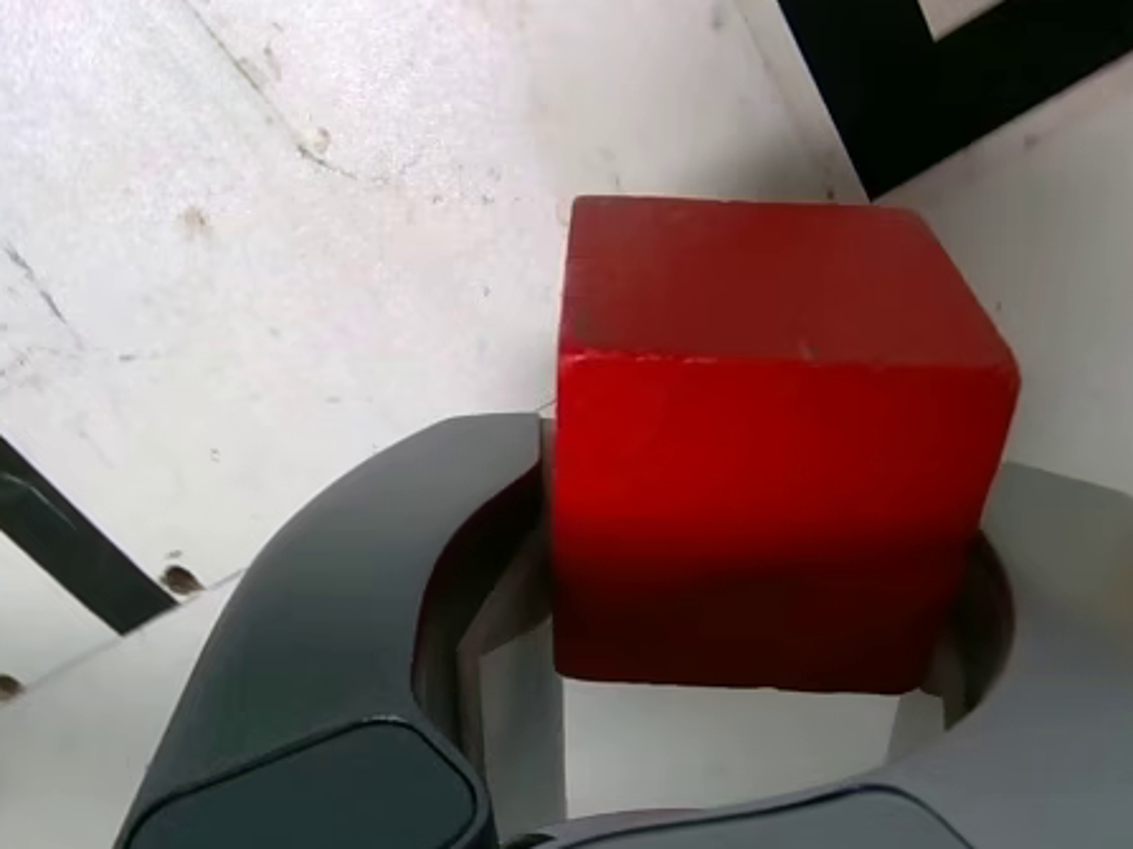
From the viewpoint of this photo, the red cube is 8.6 cm away.
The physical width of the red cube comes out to 3.9 cm.
